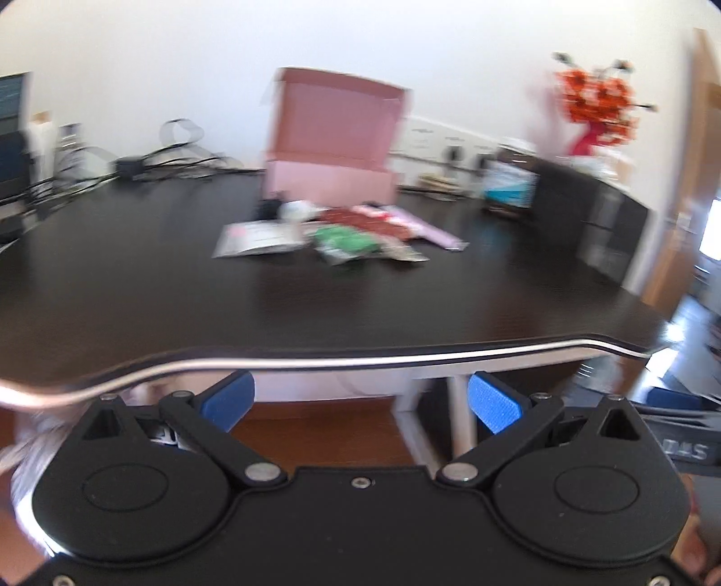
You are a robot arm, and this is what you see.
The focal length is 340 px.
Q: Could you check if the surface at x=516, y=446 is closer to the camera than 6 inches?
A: yes
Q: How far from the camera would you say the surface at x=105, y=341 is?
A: about 6.0 inches
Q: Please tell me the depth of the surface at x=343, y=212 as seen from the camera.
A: about 15.5 inches
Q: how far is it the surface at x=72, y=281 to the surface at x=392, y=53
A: about 27.5 inches
